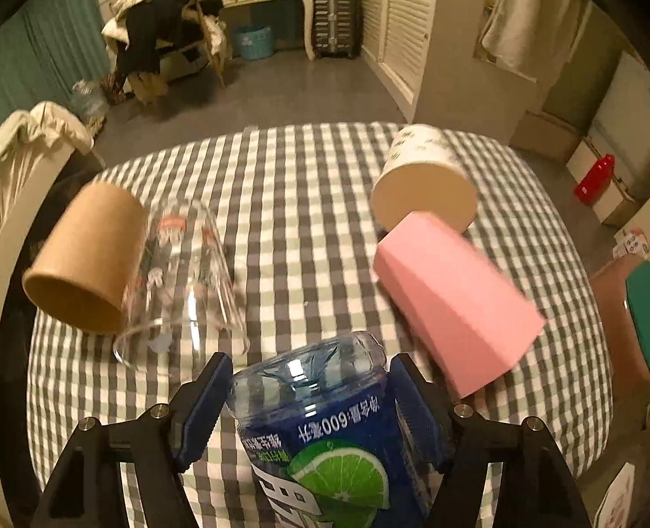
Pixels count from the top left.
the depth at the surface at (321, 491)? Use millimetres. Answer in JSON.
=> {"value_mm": 70}
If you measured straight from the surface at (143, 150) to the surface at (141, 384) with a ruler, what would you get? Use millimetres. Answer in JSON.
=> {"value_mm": 1508}
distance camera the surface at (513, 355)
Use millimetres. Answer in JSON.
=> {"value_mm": 98}
